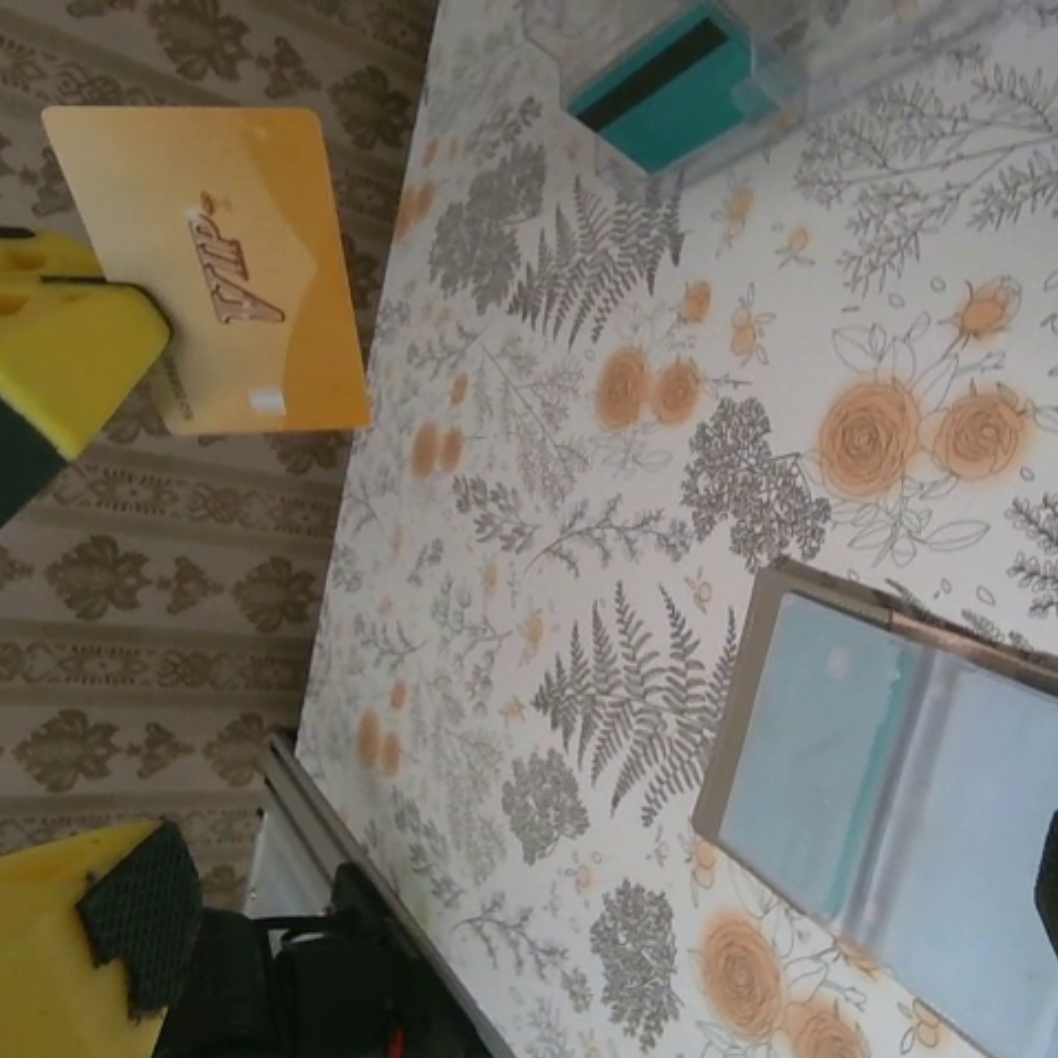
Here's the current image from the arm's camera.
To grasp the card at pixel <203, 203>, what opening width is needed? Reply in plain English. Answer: The card at pixel <203, 203> is roughly 5.2 centimetres across.
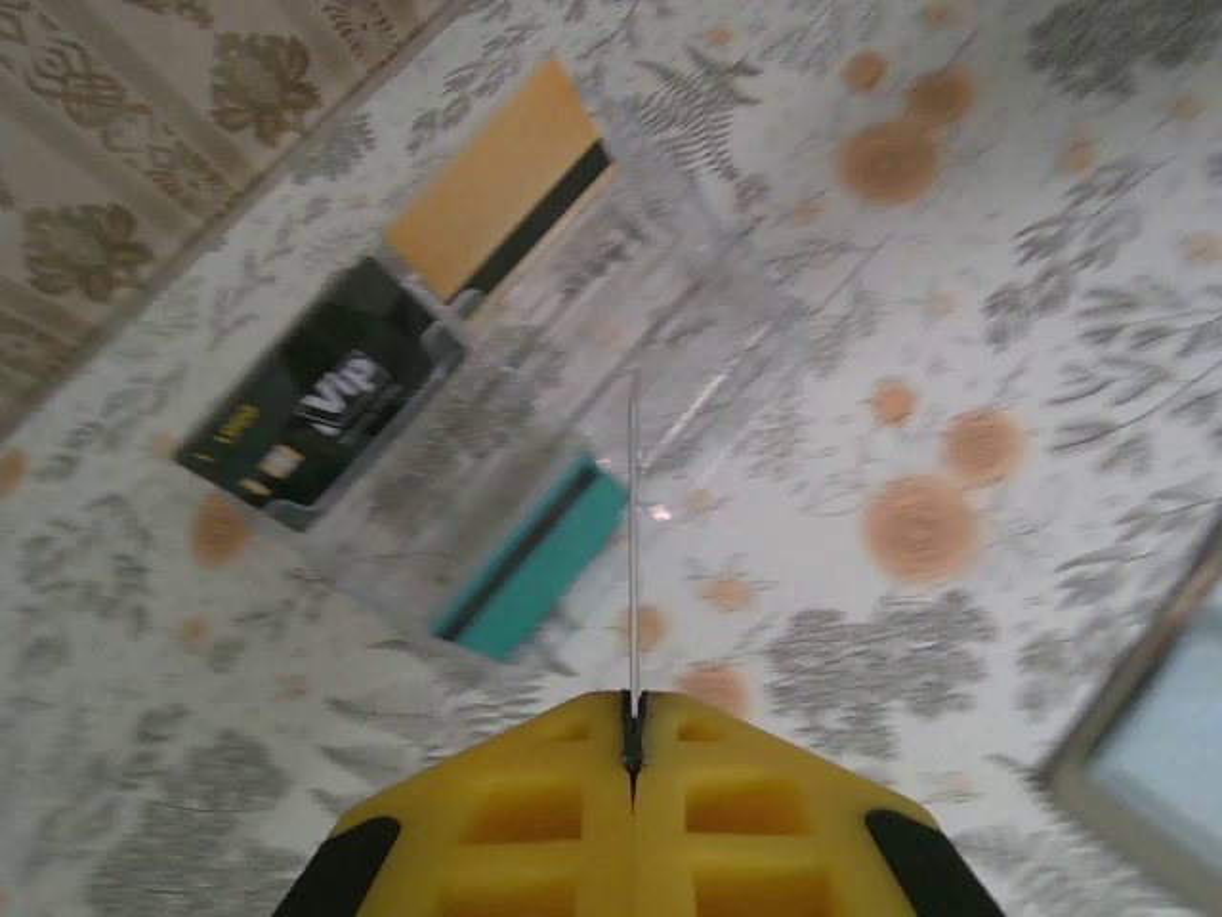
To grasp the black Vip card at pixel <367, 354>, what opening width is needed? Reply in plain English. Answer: The black Vip card at pixel <367, 354> is roughly 4.9 centimetres across.
